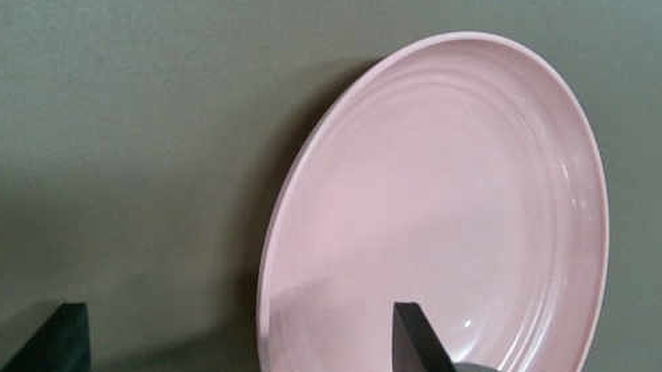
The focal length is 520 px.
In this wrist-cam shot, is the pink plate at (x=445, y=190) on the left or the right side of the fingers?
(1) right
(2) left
(1)
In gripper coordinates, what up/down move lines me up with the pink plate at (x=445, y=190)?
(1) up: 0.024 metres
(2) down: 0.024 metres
(1)
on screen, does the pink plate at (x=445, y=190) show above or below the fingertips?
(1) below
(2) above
(2)
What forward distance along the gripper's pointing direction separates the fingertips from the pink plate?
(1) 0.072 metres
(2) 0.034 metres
(1)
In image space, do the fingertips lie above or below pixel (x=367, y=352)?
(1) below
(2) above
(2)
